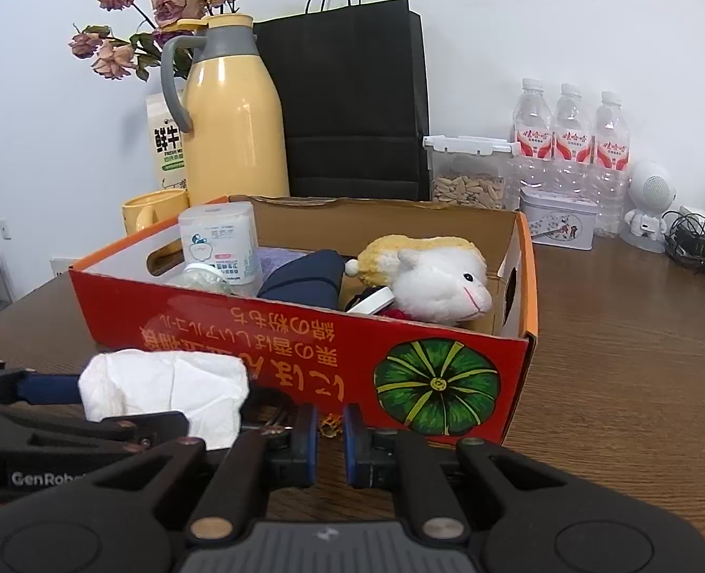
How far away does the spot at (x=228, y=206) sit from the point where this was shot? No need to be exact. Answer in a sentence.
The spot at (x=228, y=206) is at a depth of 0.33 meters.
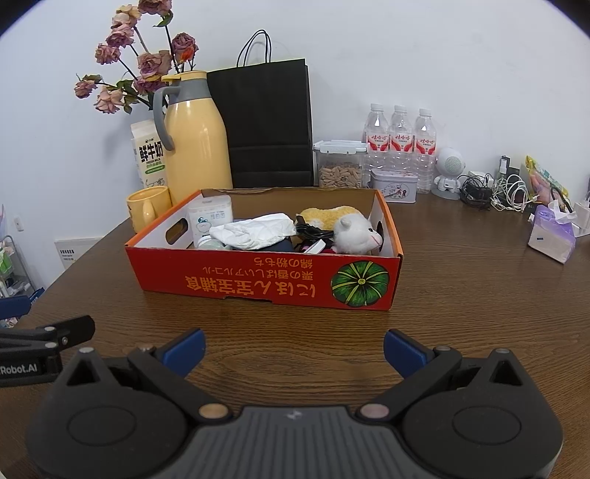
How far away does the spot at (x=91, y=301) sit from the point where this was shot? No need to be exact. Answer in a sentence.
The spot at (x=91, y=301) is at a depth of 0.32 meters.
